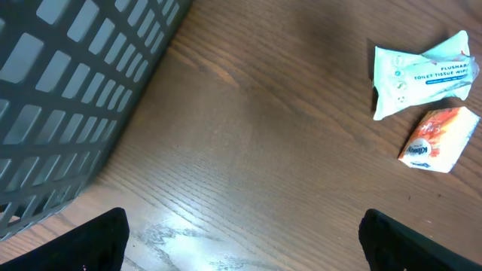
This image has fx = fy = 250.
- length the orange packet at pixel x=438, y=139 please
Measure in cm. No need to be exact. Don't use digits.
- Eight centimetres
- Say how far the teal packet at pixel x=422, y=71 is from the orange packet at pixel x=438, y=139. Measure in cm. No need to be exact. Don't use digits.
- Eight centimetres
